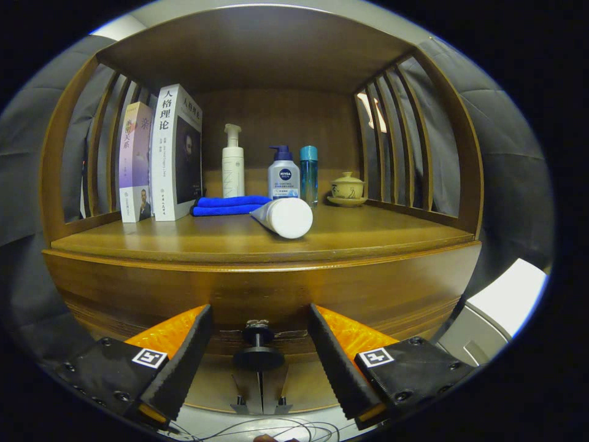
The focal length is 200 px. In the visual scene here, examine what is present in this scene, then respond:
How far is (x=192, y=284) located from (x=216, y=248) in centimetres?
3.7

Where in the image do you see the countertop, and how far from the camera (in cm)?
(357, 239), 17.2 cm

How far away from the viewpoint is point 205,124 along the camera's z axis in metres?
0.416

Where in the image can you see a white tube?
(287, 217)

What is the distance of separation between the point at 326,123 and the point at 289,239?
17.31 inches

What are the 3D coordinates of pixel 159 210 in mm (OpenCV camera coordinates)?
(-195, -19, 246)

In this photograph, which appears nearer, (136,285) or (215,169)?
(136,285)

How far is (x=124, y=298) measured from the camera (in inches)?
4.44

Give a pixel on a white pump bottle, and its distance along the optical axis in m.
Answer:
[233, 162], 0.352 m

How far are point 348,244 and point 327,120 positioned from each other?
17.80 inches

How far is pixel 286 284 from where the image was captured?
13.3 centimetres

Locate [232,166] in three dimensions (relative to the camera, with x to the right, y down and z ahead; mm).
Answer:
(-113, -120, 352)

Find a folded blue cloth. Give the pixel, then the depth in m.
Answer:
[228, 202], 0.309 m

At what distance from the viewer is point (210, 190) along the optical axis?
44.4 centimetres

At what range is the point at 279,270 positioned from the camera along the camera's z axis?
13.0 cm

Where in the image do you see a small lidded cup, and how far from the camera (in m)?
[348, 187], 0.402 m

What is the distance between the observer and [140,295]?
11.5cm

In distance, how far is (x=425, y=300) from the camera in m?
0.167

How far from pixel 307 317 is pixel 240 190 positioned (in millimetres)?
295

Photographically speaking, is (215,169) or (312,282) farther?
(215,169)

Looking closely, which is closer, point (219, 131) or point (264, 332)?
point (264, 332)

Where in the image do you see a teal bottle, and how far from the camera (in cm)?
(308,172), 39.0 cm

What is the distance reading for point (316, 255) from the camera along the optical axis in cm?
14.2
